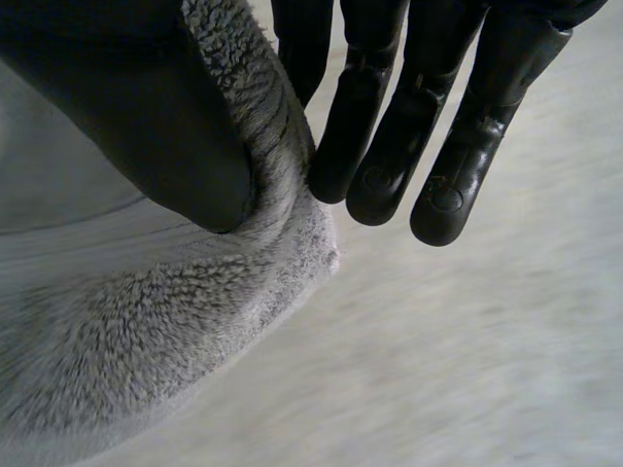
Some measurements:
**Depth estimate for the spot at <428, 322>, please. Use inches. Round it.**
22 inches

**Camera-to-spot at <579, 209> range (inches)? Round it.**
22 inches

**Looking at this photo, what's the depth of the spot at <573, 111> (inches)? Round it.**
23 inches

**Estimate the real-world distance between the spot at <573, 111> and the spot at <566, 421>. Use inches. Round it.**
17 inches

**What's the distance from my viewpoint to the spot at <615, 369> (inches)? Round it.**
22 inches

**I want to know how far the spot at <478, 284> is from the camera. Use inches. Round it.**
22 inches

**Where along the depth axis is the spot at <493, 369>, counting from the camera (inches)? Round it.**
22 inches

